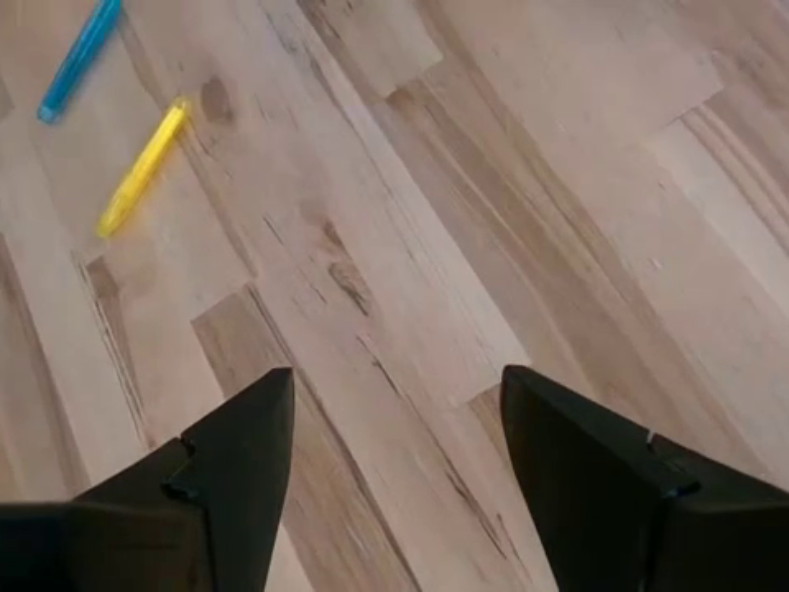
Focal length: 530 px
- What's the spacing between the jaw tips and the blue marker @ 101,23? Round it. Tell me briefly.
- About 0.32 m from the blue marker @ 101,23.
- how should the end effector move to reach the yellow marker @ 133,186, relative to itself
Round it. Tell me briefly.
- 0.13 m to the left, 0.01 m up and 0.19 m forward to reach the yellow marker @ 133,186.
